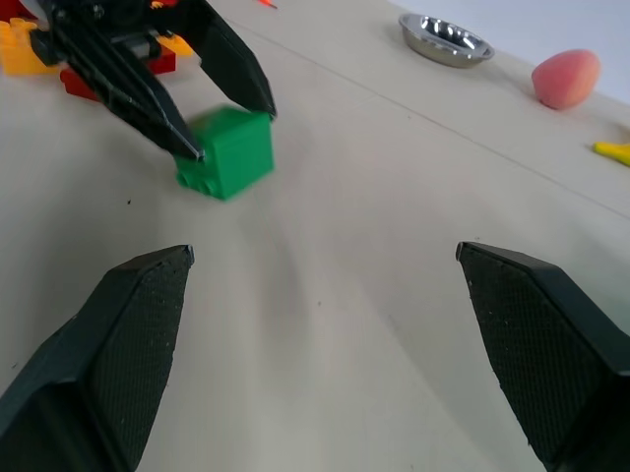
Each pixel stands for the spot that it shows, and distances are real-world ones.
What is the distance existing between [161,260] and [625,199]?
1.385 feet

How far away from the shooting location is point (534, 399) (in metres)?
0.071

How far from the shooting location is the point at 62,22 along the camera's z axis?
6.04 inches

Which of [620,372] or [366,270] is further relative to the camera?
[366,270]

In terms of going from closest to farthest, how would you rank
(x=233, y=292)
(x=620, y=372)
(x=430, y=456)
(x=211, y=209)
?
(x=620, y=372) < (x=430, y=456) < (x=233, y=292) < (x=211, y=209)

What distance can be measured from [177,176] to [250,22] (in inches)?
11.98

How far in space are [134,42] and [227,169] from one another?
0.247 ft

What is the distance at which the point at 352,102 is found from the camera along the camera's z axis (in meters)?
0.359

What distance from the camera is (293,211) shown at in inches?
9.07

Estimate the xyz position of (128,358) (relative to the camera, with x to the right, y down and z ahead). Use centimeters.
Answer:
(-3.1, 2.1, 6.6)

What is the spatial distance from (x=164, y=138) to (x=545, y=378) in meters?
0.155

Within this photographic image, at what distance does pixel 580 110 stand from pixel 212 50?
1.738 ft

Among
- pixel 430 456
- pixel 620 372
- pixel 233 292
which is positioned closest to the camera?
pixel 620 372

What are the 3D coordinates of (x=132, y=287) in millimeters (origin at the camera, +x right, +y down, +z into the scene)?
(-32, 10, 70)

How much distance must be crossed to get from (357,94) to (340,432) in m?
0.314

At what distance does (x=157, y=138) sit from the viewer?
6.51 inches

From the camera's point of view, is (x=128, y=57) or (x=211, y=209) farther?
(x=211, y=209)

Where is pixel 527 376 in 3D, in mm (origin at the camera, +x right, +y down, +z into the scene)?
(41, 27, 73)

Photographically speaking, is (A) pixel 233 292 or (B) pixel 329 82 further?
(B) pixel 329 82

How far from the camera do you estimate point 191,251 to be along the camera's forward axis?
101mm

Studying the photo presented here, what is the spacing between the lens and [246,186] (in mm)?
217

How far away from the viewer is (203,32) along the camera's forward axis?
209mm

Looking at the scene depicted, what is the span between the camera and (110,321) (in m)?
0.063
